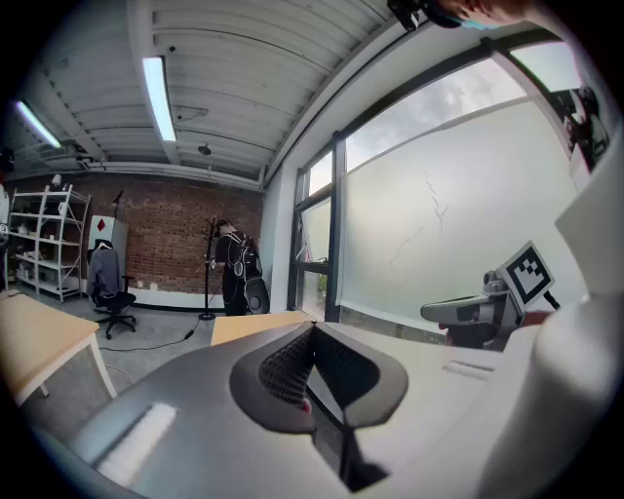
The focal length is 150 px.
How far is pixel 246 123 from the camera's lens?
153.8 centimetres

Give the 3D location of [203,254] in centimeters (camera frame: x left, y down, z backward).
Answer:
(205.8, 11.0, -240.8)

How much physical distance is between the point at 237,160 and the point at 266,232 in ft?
5.069

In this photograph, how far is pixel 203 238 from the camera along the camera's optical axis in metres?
2.409

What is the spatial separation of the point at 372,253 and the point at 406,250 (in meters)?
0.264

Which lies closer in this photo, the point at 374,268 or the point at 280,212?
the point at 374,268

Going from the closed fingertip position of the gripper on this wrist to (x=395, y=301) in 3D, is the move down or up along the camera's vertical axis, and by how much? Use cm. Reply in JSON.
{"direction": "down", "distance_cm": 29.8}

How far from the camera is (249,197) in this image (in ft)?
9.439

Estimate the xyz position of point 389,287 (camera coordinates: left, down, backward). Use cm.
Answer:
(-53.0, 26.8, -92.4)

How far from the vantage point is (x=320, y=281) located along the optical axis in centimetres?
179.1

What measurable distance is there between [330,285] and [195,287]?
8.560 ft

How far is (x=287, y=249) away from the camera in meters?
2.086

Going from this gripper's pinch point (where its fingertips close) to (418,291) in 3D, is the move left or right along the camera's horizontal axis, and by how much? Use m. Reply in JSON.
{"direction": "right", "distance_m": 0.631}

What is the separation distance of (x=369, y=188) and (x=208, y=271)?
2671mm

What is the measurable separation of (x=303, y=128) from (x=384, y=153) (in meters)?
1.094

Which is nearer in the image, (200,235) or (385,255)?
(385,255)

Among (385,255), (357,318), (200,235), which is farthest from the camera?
(200,235)

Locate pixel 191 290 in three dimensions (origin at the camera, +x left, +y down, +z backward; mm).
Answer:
(2269, 790, -2256)

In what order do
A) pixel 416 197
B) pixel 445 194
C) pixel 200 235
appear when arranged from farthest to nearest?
pixel 200 235
pixel 416 197
pixel 445 194

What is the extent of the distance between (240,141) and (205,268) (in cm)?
231.9

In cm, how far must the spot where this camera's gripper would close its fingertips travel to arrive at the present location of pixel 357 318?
123.6

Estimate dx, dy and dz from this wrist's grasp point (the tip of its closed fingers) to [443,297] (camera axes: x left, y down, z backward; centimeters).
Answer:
(-70.9, 21.4, -51.7)

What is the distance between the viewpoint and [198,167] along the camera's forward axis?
2.341 metres

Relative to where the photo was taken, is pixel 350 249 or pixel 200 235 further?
pixel 200 235

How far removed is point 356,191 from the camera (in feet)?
4.157

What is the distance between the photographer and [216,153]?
2108mm

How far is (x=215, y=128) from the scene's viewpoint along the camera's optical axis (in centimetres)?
153.4
